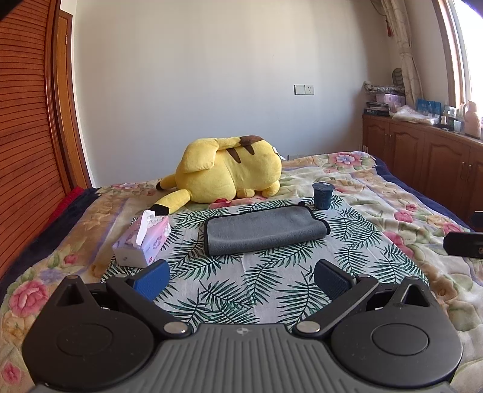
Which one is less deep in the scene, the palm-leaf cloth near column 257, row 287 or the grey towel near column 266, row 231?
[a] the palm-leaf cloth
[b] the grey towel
a

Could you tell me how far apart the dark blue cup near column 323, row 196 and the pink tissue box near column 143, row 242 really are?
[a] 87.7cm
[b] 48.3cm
b

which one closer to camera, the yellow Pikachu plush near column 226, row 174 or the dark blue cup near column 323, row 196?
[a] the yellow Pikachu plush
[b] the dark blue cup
b

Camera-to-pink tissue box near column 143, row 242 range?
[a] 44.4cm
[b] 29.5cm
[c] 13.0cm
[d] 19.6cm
a

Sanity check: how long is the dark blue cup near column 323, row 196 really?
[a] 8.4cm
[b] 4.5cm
a

